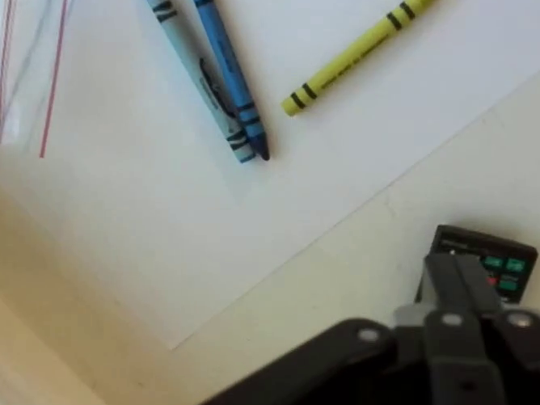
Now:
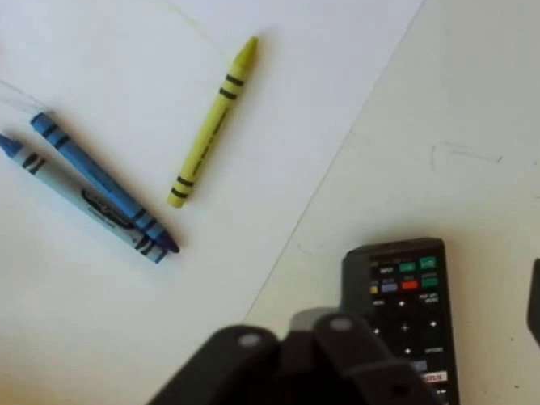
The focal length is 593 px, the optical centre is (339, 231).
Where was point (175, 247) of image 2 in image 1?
[266, 154]
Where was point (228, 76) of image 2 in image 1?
[403, 4]
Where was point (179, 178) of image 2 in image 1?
[306, 85]
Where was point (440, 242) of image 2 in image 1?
[534, 251]
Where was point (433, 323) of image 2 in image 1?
hidden
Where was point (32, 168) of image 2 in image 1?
[162, 15]
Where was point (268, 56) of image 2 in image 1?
[450, 0]
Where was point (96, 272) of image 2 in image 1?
[174, 147]
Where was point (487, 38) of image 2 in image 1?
out of view
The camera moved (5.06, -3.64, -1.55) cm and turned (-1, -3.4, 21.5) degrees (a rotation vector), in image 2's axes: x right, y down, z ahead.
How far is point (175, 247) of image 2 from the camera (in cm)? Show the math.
Match in image 1: (266, 154)
Lens distortion: small
With the camera's turn undone = (266, 154) rotated by (1, 3.4, -21.5) degrees = (276, 170)
Shift in x = 276 − 175 = 101 px
Pixels from centre = 276 − 339 = -63 px
Depth = (focal length × move right − pixels from centre × move ahead) / shift = (593 × 5.06 − (-63) × (-1.55)) / 101 = (3000.58 − 97.65) / 101 = 2902.93 / 101 = 28.7 cm
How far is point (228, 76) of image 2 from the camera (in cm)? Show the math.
Match in image 1: (403, 4)
Lens distortion: small
With the camera's turn undone = (403, 4) rotated by (1, 3.4, -21.5) degrees = (348, -23)
Shift in x = 348 − 228 = 120 px
Pixels from centre = 348 − 339 = 9 px
Depth = (focal length × move right − pixels from centre × move ahead) / shift = (593 × 5.06 − 9 × (-1.55)) / 120 = (3000.58 − (-13.95)) / 120 = 3014.53 / 120 = 25.1 cm
